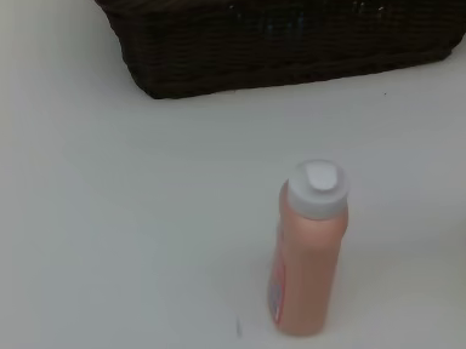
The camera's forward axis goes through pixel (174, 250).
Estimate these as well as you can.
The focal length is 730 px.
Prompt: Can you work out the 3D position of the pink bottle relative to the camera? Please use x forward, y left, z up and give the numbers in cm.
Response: (34.0, -6.5, 2.5)

